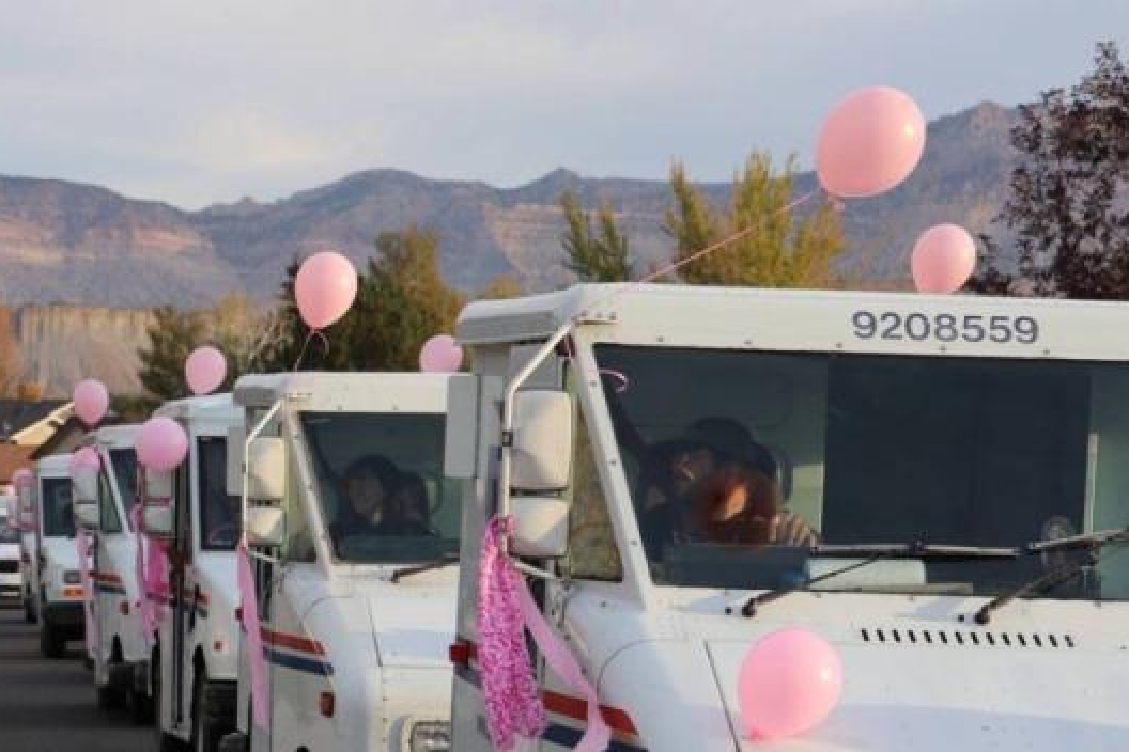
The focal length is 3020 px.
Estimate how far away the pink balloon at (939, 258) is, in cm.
1169.1
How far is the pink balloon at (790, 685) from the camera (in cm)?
754.3
